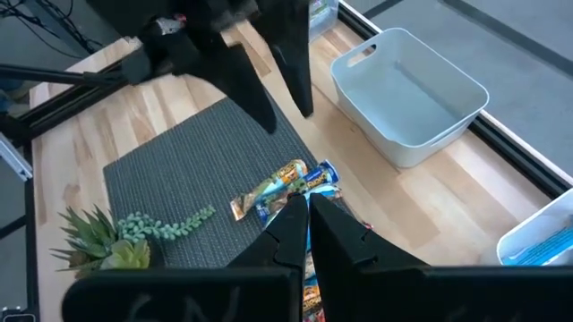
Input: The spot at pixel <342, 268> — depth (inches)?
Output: ~2.7 inches
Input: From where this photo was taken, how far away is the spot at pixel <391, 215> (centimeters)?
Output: ~40.8 centimeters
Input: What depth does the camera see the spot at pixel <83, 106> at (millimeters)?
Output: ~667 millimeters
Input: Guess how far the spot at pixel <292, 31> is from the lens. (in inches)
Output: ~6.9 inches
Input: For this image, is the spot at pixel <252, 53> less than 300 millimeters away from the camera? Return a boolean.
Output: false
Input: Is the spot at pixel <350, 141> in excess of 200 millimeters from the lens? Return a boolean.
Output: true
